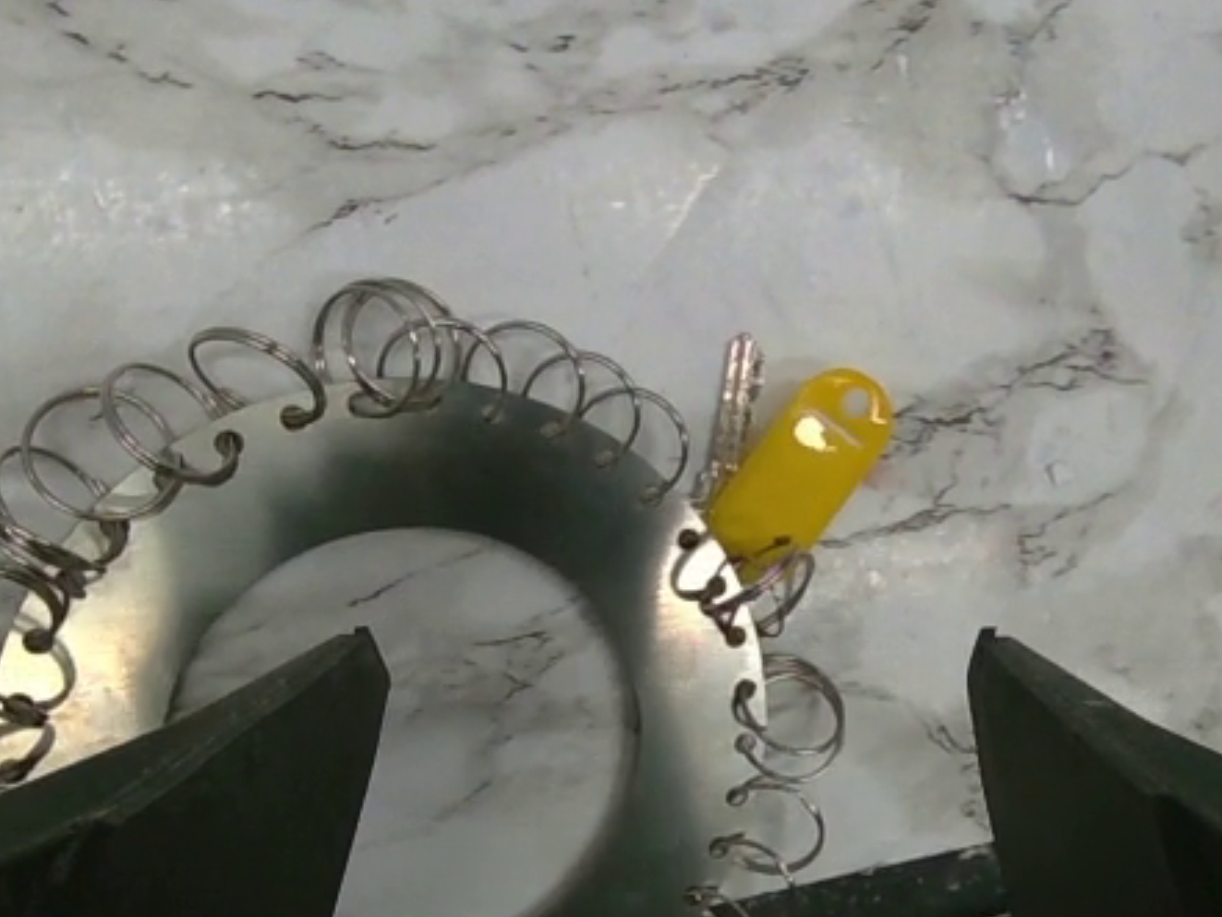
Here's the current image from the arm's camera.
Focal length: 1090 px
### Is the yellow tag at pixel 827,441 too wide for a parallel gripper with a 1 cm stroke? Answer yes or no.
Yes.

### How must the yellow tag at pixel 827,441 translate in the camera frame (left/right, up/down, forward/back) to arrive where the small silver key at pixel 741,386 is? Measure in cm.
1.7 to the left, then 1.1 up, then 0.2 forward

